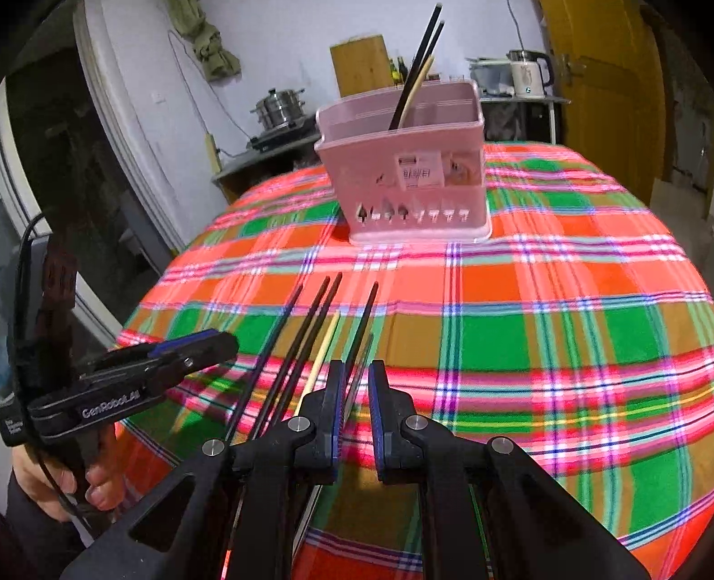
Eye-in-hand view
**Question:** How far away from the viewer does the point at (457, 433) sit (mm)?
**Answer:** Depth: 126mm.

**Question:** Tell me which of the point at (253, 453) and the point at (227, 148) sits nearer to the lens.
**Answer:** The point at (253, 453).

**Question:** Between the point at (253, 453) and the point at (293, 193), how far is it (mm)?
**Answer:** Around 479mm, point to point.

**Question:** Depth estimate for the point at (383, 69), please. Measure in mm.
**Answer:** Roughly 1152mm.

